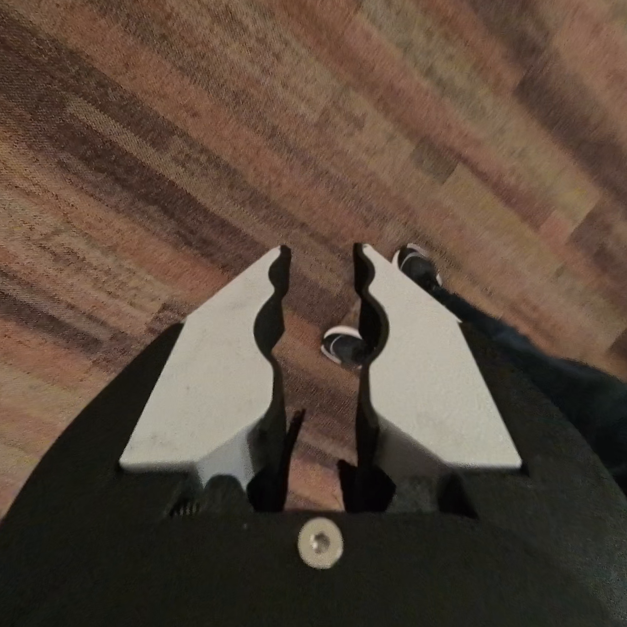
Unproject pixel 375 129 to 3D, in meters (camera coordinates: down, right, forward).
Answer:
(-0.546, 0.182, 1.038)

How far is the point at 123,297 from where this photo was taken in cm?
109.2

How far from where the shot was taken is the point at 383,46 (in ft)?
3.169

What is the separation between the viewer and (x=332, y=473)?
143.5 cm

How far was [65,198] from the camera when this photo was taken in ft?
3.211

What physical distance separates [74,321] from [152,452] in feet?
4.012

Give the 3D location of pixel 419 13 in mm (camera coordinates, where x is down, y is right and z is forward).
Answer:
(-833, 292, 949)

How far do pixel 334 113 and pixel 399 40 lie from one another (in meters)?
0.266

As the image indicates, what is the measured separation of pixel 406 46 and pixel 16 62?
39.01 inches

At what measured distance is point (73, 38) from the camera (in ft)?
2.817

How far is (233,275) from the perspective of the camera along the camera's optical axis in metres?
1.121

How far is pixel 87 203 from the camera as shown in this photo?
991 mm

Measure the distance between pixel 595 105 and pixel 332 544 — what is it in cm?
156.2

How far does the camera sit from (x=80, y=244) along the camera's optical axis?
102.3 cm

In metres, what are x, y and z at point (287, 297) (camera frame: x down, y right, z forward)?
(-0.057, -0.083, 1.171)

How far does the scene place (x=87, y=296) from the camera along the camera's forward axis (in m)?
1.074
